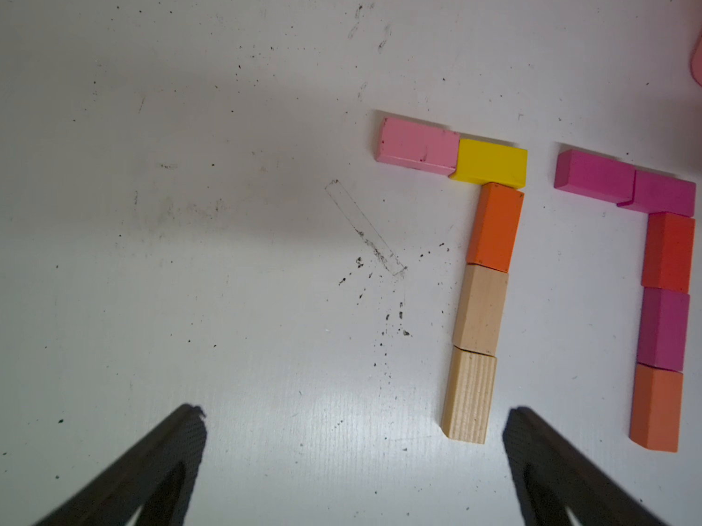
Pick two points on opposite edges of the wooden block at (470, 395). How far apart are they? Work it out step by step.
True span ≈ 3.3 cm
Edges: (446, 392), (491, 399)
Span in pixels = √((491 - 446)² + (399 - 392)²) = 46 px
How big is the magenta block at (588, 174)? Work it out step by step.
True span ≈ 6.3 cm
Edges: (556, 166), (632, 185)
Span in pixels = √((632 - 556)² + (185 - 166)²) = 78 px
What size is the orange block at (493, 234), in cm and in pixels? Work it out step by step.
True span ≈ 6.0 cm
Edges: (486, 266), (504, 185)
Span in pixels = √((504 - 486)² + (266 - 185)²) = 83 px
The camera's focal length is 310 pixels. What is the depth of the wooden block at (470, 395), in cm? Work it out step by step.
Depth = focal length × true span / span in pixels = 310 × 3.3 / 46 = 22.2 cm
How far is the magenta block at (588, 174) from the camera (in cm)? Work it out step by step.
Depth = focal length × true span / span in pixels = 310 × 6.3 / 78 = 25.0 cm
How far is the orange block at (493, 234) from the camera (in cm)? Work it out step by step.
Depth = focal length × true span / span in pixels = 310 × 6.0 / 83 = 22.4 cm
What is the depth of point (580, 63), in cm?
27.1
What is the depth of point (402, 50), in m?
0.250
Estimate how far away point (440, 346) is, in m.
0.243
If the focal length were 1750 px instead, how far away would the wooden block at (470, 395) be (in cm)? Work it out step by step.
Depth = focal length × true span / span in pixels = 1750 × 3.3 / 46 = 125.5 cm
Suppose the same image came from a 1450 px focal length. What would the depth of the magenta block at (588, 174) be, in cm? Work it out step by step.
Depth = focal length × true span / span in pixels = 1450 × 6.3 / 78 = 117.1 cm
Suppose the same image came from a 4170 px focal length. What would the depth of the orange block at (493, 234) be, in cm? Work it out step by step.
Depth = focal length × true span / span in pixels = 4170 × 6.0 / 83 = 301.4 cm
